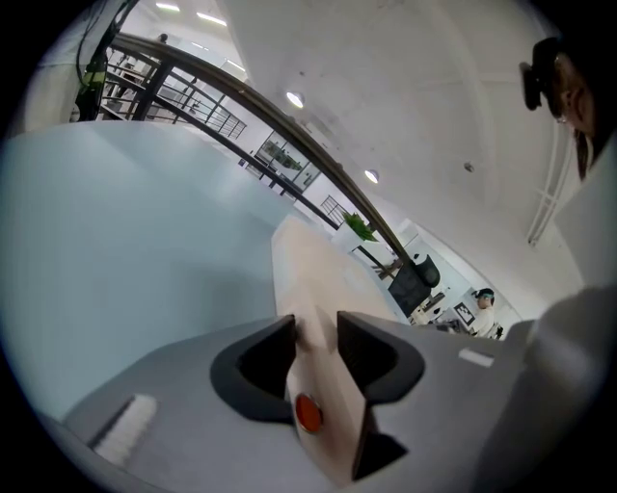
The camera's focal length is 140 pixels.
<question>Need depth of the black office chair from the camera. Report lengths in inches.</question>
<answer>around 40.9 inches</answer>
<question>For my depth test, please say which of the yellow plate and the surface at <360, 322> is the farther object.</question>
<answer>no yellow plate visible</answer>
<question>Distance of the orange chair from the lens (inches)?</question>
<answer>orange chair not found</answer>
